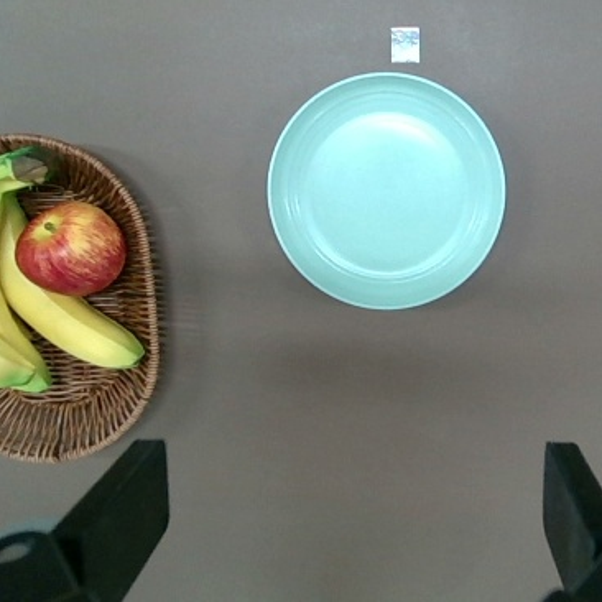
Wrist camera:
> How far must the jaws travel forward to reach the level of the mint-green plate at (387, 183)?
390 millimeters
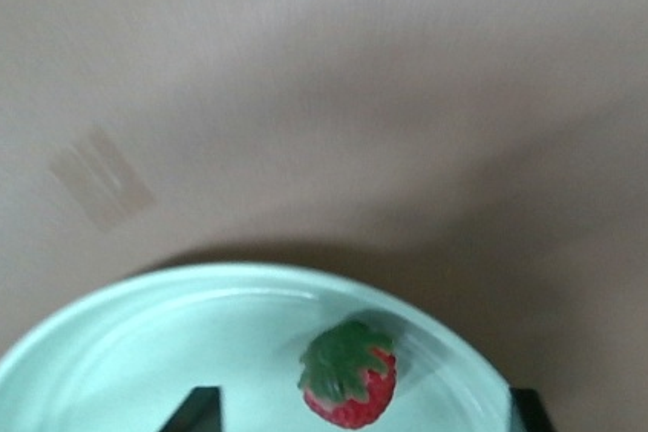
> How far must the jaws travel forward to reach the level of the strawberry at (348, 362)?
16 millimeters
